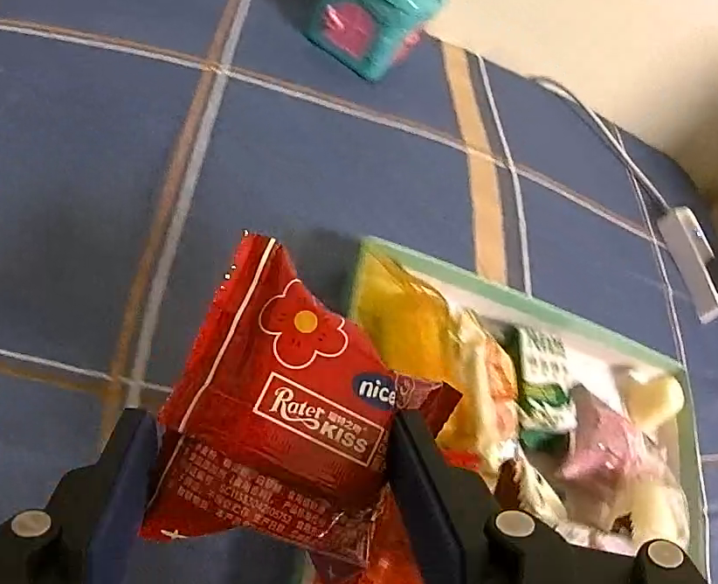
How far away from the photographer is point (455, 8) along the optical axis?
1.532 ft

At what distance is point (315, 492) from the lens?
0.104 m

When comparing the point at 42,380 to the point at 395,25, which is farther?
the point at 395,25

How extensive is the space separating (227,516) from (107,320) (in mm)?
168

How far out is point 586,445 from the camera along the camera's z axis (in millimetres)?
288

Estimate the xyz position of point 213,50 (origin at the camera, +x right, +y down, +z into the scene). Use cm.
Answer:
(-10.0, -17.6, 35.2)

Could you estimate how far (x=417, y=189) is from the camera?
0.366 m

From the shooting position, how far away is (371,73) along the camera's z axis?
1.313 ft

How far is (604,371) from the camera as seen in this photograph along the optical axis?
36.8cm

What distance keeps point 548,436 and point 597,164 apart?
0.327 meters

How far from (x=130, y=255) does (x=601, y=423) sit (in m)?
0.285

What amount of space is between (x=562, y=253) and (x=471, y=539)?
365 mm

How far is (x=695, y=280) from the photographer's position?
0.482 metres

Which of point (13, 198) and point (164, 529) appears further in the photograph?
point (13, 198)

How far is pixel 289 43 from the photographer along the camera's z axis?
390 millimetres

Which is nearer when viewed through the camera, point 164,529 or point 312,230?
point 164,529

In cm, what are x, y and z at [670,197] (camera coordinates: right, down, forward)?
(38.4, -11.0, 56.9)
